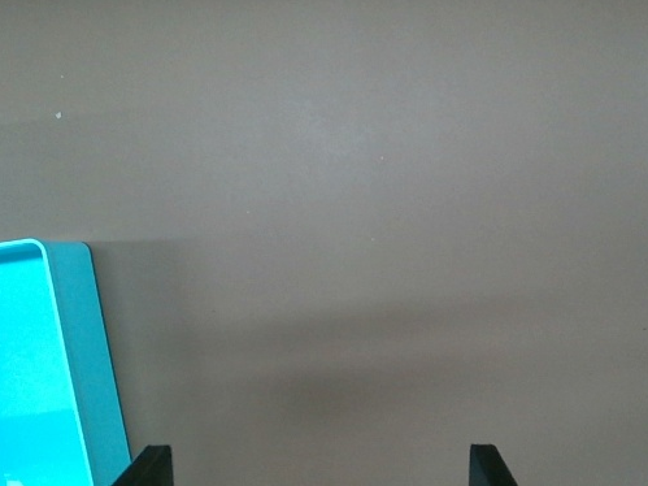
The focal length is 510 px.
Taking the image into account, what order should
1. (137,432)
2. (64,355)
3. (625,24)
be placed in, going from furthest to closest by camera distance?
(137,432) > (625,24) > (64,355)

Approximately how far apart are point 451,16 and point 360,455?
0.522 metres

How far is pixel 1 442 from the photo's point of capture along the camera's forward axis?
0.626m

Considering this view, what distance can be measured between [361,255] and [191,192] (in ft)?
0.678

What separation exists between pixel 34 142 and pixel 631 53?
680 mm

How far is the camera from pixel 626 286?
57.2cm

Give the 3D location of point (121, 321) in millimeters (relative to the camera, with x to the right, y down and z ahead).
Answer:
(-238, 93, 603)

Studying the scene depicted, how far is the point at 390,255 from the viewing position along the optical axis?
58.2 cm

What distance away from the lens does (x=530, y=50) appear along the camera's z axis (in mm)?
556

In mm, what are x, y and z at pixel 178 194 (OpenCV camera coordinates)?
(-165, -55, 586)

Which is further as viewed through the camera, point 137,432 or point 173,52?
point 137,432

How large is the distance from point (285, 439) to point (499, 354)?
279 millimetres

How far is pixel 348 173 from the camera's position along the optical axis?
576 mm

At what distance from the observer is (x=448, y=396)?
593mm

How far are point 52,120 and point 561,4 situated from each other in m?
0.582

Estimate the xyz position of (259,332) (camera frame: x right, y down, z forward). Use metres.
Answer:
(-0.076, 0.105, 0.596)

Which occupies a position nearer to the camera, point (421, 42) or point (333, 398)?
point (421, 42)

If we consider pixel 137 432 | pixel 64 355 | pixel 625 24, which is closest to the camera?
pixel 64 355

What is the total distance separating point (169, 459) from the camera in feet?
0.514

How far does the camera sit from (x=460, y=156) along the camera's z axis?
1.866ft

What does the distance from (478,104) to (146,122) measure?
1.228 ft

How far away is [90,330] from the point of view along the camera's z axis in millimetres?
569
